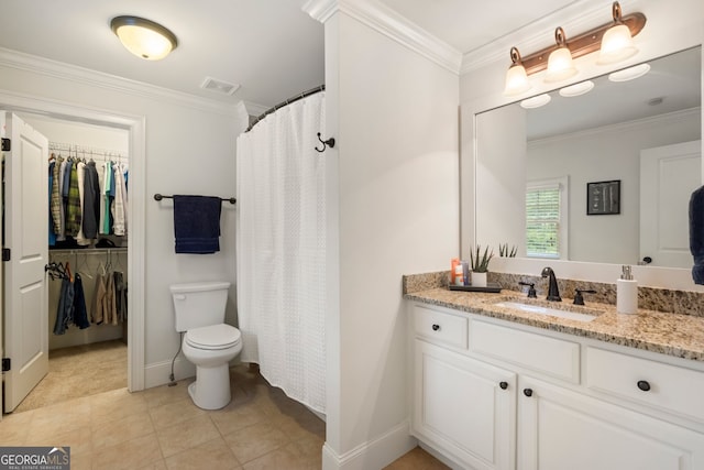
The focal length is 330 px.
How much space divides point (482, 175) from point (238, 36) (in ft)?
5.47

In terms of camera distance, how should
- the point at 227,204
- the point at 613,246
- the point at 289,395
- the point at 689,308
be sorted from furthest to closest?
the point at 227,204 > the point at 289,395 > the point at 613,246 > the point at 689,308

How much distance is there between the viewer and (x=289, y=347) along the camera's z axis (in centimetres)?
197

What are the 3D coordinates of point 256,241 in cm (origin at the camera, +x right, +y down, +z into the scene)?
(-66, 5, 229)

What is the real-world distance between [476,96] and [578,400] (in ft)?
5.56

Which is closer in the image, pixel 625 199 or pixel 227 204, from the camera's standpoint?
pixel 625 199

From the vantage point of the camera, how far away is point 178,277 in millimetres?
2625

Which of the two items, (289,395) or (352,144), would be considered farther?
(289,395)

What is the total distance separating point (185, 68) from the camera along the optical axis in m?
2.24

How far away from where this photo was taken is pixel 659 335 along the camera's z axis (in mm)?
1103

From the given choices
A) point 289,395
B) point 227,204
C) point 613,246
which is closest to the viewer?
point 613,246

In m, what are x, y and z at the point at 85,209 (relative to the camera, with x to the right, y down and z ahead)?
(-2.50, -0.24, 3.07)

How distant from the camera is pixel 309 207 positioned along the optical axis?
6.00 feet

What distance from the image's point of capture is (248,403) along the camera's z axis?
2.27m

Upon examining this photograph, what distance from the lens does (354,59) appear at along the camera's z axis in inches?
61.9

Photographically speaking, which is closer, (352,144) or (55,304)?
(352,144)

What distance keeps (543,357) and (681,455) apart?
43 cm

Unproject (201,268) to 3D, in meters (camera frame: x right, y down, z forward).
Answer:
(-1.25, 0.28, 2.73)

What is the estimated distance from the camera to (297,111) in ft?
6.23

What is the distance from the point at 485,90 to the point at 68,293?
13.0 ft

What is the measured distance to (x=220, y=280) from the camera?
2.82 metres

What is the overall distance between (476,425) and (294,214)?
4.68 ft

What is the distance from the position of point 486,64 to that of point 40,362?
3.88m
